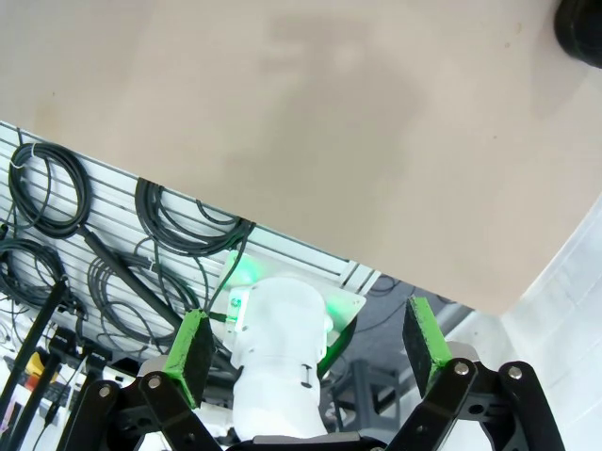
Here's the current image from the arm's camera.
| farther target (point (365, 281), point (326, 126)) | point (365, 281) |
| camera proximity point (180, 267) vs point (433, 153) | point (433, 153) |
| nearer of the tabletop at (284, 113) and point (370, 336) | the tabletop at (284, 113) |
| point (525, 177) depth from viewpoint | 29.7 cm |
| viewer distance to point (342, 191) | 31.5 cm |
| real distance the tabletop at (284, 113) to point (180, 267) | 36.7 cm |
